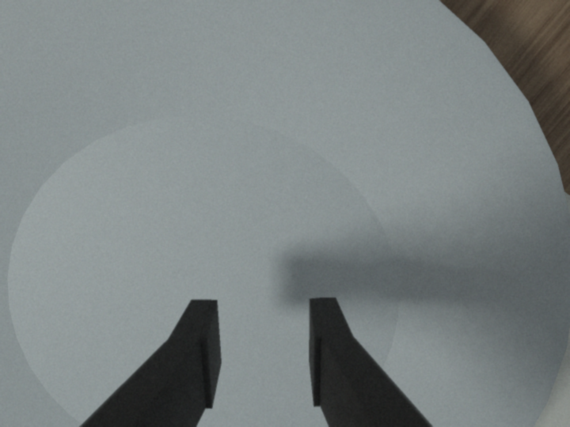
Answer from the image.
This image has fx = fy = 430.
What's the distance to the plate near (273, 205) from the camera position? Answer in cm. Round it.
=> 15 cm
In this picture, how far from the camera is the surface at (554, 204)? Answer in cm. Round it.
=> 14 cm
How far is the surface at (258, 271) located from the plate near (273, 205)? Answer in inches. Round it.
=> 1 in
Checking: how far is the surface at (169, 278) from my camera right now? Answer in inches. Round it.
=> 6 in
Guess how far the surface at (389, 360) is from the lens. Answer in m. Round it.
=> 0.17 m
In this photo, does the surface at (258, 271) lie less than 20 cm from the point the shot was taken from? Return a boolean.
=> True
